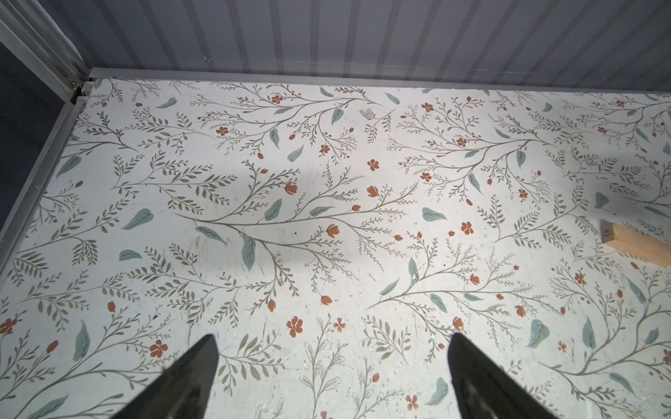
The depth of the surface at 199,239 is twenty-seven centimetres.
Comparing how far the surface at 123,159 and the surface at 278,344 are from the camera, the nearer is the surface at 278,344.
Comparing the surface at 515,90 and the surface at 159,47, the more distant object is the surface at 515,90.
